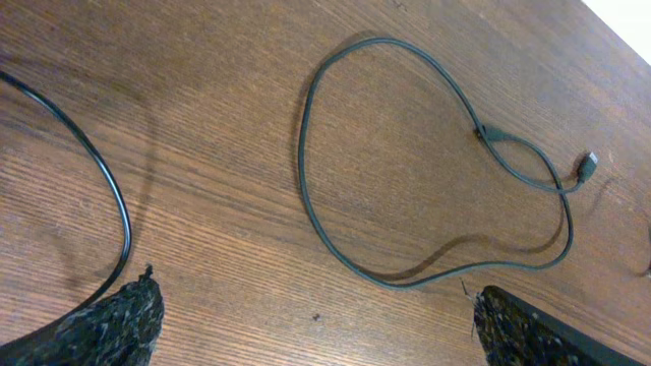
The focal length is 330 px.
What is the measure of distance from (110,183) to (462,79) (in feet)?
0.956

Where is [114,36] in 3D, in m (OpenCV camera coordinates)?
(-0.121, -0.085, 0.187)

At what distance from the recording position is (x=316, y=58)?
0.796ft

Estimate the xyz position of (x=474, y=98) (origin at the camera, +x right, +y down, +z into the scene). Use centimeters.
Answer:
(13.9, -8.0, 30.9)

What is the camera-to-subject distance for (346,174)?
0.236m

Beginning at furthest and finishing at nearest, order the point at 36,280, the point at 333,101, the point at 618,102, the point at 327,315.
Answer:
the point at 618,102 → the point at 333,101 → the point at 327,315 → the point at 36,280

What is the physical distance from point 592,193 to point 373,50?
0.303m

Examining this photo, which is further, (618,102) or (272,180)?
(618,102)

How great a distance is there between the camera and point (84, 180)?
169mm

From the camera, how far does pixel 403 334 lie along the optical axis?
0.233 meters

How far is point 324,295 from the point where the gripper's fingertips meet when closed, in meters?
0.125

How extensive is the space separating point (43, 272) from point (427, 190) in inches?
9.67

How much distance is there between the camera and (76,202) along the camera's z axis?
166mm

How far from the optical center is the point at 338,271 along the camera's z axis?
0.724ft

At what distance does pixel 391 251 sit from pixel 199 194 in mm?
137

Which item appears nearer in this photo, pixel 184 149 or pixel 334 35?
pixel 184 149

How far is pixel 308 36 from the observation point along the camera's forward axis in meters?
0.243

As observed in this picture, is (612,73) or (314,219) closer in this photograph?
(314,219)

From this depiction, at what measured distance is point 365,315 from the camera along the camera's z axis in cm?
22.3

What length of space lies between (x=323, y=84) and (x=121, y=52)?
127mm

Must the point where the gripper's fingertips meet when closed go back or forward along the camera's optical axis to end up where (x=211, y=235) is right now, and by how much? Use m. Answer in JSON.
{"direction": "forward", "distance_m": 0.096}

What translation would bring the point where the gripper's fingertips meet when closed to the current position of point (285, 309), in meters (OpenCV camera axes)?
(-0.024, 0.043, 0.106)

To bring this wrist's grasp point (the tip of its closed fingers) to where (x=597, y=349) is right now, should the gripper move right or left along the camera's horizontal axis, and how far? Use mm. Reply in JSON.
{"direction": "right", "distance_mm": 52}

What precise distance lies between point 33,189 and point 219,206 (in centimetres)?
8.8

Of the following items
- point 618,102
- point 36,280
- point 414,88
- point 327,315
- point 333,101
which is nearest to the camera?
point 36,280

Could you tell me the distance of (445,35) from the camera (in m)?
0.307

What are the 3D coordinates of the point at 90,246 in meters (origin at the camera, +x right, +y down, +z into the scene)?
(-0.119, 0.032, 0.165)
